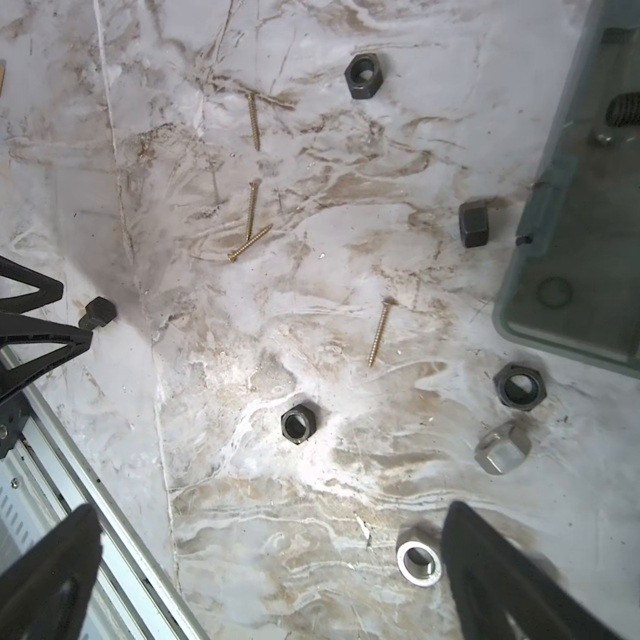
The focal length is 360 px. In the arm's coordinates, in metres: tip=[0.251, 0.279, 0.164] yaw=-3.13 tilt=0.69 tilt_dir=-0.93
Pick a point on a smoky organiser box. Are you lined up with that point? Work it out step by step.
Smoky organiser box: at (633, 221)
Where the gripper would land, going straight down: (371, 418)
Error right in the picture ≈ 0.128 m
Error up in the picture ≈ 0.099 m
Picture right, in the arm's axes = (cos(yaw), sin(yaw)) = (cos(-3.13), sin(-3.13)) = (-1.000, -0.012)
Picture up, in the arm's axes = (-sin(yaw), cos(yaw)) = (0.012, -1.000)
Move = error right × picture right + error up × picture up = 0.128 × (-1.000, -0.012) + 0.099 × (0.012, -1.000) = (-0.127, -0.101) m
Goal = tip + move = (0.251, 0.279) + (-0.127, -0.101) = (0.124, 0.178) m
Length of the move = √((-0.127)² + (-0.101)²) = 0.162 m
Lined up (within 0.02 m)? 0.162 ≥ 0.02, so no
